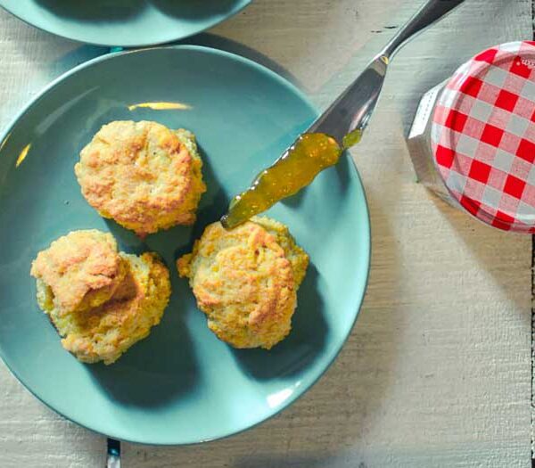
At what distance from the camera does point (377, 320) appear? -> 545 millimetres
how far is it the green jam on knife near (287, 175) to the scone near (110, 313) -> 106 millimetres
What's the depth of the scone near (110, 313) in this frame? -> 491 millimetres
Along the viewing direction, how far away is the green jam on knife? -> 505 millimetres
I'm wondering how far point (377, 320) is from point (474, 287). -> 54 millimetres
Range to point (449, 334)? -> 550 millimetres
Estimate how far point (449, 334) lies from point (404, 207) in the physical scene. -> 71 millimetres
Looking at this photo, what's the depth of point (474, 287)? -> 552 millimetres
